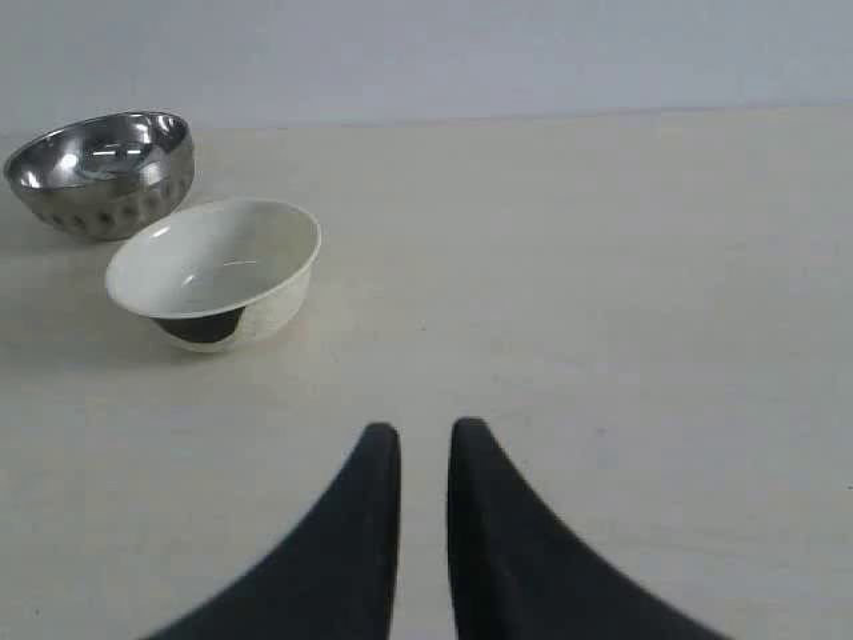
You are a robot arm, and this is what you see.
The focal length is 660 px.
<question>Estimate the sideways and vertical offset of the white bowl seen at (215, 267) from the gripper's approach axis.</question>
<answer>14.5 cm left / 7.5 cm down</answer>
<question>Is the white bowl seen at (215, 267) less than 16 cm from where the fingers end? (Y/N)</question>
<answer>N</answer>
